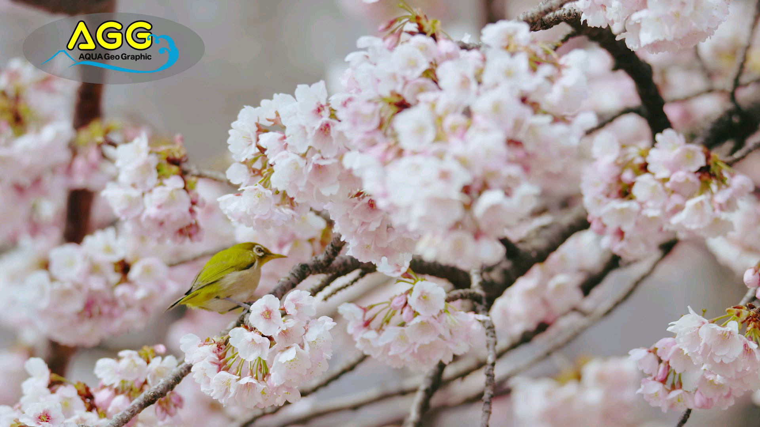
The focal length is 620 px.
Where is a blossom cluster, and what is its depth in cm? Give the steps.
Position in the image: (414, 144)
Edge pixels: (219, 199), (584, 96)
Size in pixels = √((584 − 219)² + (199 − 96)²) = 379 px
Real size ≈ 31.0 cm
Distance = focal length × real size ÷ size in pixels = 620 × 31.0 ÷ 379 = 50.7 cm
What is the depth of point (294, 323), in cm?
64.4
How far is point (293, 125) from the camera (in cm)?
61.5
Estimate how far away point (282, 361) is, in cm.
63.5
